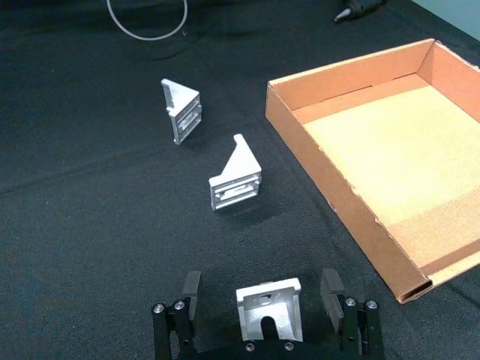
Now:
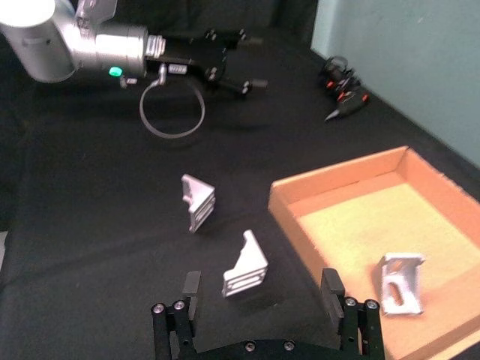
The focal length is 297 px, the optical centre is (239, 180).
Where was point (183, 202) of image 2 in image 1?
[166, 113]
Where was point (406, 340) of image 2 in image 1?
[427, 249]
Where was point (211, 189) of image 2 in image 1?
[195, 93]
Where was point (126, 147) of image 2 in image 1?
[100, 59]
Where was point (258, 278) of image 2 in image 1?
[252, 188]
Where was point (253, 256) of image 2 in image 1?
[244, 159]
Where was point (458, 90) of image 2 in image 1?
out of view
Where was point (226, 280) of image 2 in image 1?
[213, 186]
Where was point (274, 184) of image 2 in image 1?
[270, 82]
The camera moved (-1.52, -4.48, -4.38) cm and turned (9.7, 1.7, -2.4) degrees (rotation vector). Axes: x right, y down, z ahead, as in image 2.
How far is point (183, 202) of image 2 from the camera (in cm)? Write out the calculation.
In image 1: (166, 113)
Lens distortion: small
Without the rotation = (166, 113) rotated by (-9.7, -1.7, 2.4) degrees = (160, 161)
Disparity in y = 161 - 202 = -41 px
Pixels from centre = 161 - 180 = -19 px
Depth = (focal length * move down - pixels from centre * move ahead) / disparity = (297 * (-4.48) - (-19) * (-4.38)) / (-41) = (-1330.56 - 83.22) / (-41) = -1413.78 / (-41) = 34.5 cm
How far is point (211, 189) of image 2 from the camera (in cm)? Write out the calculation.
In image 1: (195, 93)
Lens distortion: small
Without the rotation = (195, 93) rotated by (-9.7, -1.7, 2.4) degrees = (190, 143)
Disparity in y = 143 - 189 = -46 px
Pixels from centre = 143 - 180 = -37 px
Depth = (focal length * move down - pixels from centre * move ahead) / disparity = (297 * (-4.48) - (-37) * (-4.38)) / (-46) = (-1330.56 - 162.06) / (-46) = -1492.62 / (-46) = 32.4 cm
